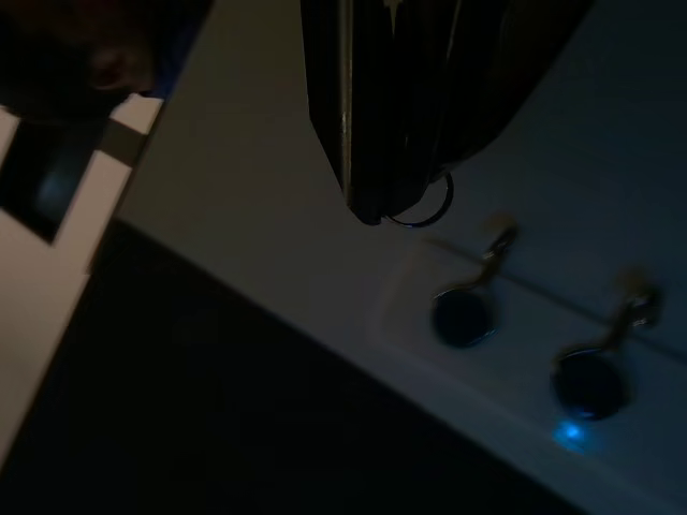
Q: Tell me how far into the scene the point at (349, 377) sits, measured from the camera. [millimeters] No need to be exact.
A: 183 millimeters.
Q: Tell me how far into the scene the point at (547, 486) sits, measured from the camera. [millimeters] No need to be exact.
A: 146 millimeters.
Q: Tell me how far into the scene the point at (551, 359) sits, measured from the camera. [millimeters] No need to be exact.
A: 141 millimeters.
